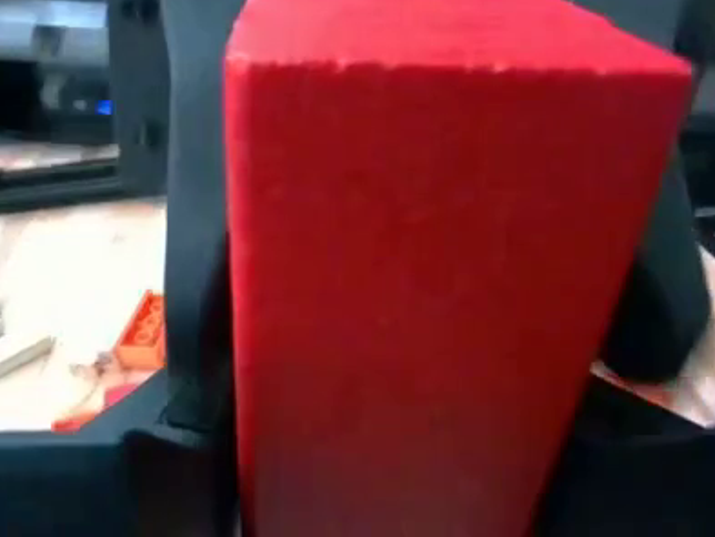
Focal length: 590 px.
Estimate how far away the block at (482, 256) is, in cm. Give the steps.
Physical size ≈ 3.3 cm
Edge pixels: (230, 256), (632, 256)
Apparent size = 632 - 230 = 402 px
Depth = focal length · physical size / apparent size = 590 · 3.3 / 402 = 4.8 cm
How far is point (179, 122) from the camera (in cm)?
7.4
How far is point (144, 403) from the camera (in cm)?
6.5
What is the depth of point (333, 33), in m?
0.048
